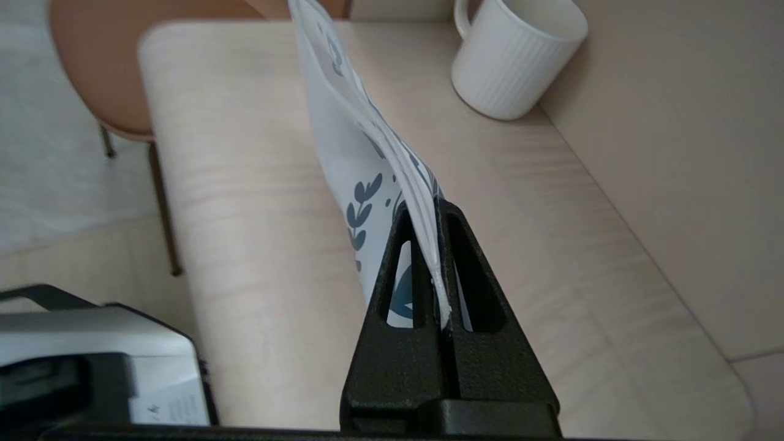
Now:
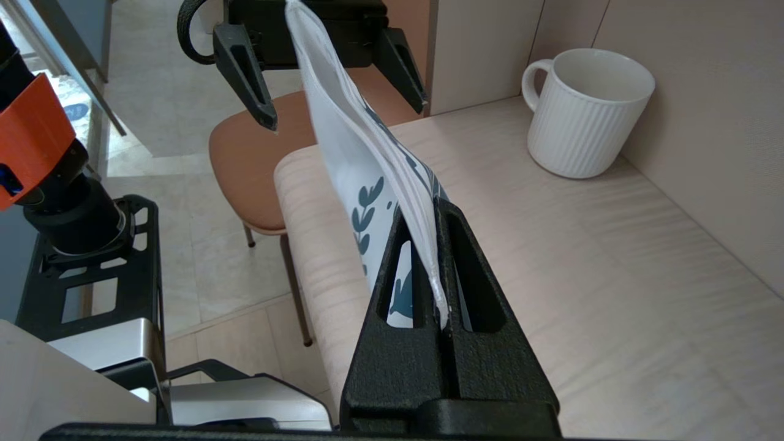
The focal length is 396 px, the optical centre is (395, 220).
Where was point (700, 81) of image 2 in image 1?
[627, 36]
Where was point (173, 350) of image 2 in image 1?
out of view
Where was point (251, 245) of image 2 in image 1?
[110, 155]
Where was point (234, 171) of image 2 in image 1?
[86, 52]
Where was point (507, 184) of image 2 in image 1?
[426, 112]
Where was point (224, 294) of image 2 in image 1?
[68, 209]
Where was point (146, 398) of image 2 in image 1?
out of view
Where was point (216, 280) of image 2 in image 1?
[58, 191]
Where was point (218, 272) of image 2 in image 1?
[62, 183]
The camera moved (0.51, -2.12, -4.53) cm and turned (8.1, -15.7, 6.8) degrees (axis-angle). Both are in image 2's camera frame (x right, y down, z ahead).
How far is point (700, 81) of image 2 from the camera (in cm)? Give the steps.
Match in image 1: (627, 36)
Lens distortion: small
With the camera's turn undone = (627, 36) rotated by (-8.1, 15.7, -6.8) degrees = (755, 32)
Disparity in x = 755 - 700 = 55 px
Pixels from centre = 755 - 395 = 360 px
Depth = (focal length · move right - pixels from centre · move ahead) / disparity = (396 · 0.51 - 360 · (-4.53)) / 55 = (201.96 - (-1630.8)) / 55 = 1832.76 / 55 = 33.3 cm
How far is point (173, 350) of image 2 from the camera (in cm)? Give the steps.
Match in image 1: out of view, so can't triangulate
Estimated depth ≈ 113.4 cm
